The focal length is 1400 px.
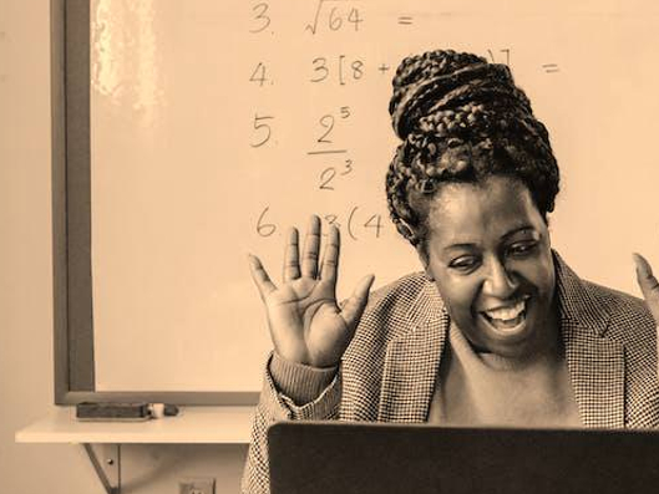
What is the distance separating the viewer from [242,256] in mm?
2634

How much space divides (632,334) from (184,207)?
1.09m

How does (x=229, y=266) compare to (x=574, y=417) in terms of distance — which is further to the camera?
(x=229, y=266)

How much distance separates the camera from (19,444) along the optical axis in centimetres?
271

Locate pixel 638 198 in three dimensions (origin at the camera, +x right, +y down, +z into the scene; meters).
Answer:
(0.57, -0.09, 2.55)

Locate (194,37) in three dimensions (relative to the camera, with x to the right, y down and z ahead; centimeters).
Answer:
(-25, -39, 264)

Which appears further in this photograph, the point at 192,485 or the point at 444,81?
the point at 192,485

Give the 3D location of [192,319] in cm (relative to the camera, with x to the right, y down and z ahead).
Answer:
(-26, 14, 265)

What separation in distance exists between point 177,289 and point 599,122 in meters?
0.85

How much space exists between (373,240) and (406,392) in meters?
0.81

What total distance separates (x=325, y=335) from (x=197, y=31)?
1.16 m

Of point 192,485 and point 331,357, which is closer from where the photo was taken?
point 331,357

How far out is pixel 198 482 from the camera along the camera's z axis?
2.67 meters

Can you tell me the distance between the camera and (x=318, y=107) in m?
2.62

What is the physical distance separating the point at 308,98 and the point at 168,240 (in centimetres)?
37

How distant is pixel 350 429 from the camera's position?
3.30ft

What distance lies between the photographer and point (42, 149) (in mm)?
2684

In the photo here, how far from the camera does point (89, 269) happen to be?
8.75 feet

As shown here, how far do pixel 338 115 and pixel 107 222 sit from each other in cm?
48

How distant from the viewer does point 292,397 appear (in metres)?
1.64

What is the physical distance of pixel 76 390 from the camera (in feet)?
8.78
